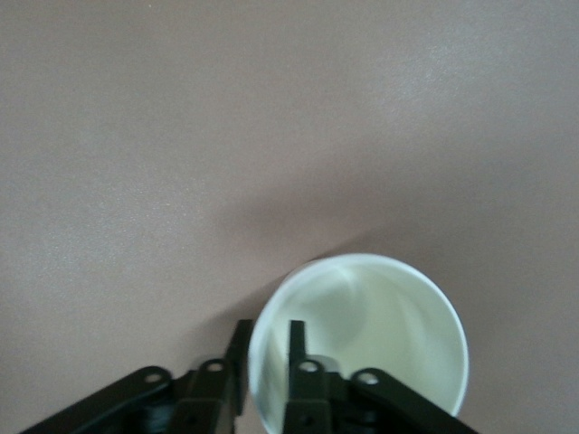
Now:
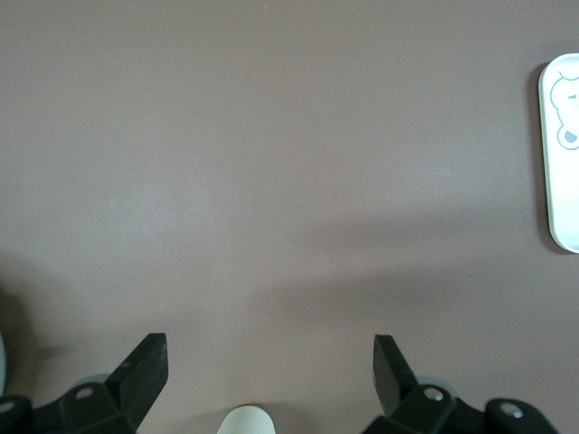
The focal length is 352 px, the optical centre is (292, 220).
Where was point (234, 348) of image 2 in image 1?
[250, 169]
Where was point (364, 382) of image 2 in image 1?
[495, 157]
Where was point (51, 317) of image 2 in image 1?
out of view
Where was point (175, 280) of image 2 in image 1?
[96, 78]
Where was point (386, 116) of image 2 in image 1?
out of view
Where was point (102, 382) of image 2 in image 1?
on the gripper
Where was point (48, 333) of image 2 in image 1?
out of view
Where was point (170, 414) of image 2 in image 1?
[175, 329]
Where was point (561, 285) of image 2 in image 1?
out of view
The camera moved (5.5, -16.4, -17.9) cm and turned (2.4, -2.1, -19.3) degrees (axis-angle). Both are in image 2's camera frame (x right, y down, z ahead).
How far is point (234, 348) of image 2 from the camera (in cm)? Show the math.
In image 1: (250, 169)
Lens distortion: small
Without the rotation = (250, 169) rotated by (-2.4, 2.1, 19.3) degrees = (280, 175)
Parallax in y = 175 - 348 = -173 px
Pixels from centre = 175 - 220 = -45 px
Depth = (focal length * move down - pixels from centre * move ahead) / parallax = (352 * (-16.4) - (-45) * (-17.9)) / (-173) = (-5772.8 - 805.5) / (-173) = -6578.3 / (-173) = 38.0 cm
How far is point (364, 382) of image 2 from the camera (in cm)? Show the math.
In image 1: (495, 157)
Lens distortion: small
Without the rotation = (495, 157) rotated by (-2.4, 2.1, 19.3) degrees = (519, 245)
Parallax in x = 519 - 364 = 155 px
Pixels from centre = 519 - 292 = 227 px
Depth = (focal length * move right - pixels from centre * move ahead) / parallax = (352 * 5.5 - 227 * (-17.9)) / 155 = (1936 - (-4063.3)) / 155 = 5999.3 / 155 = 38.7 cm
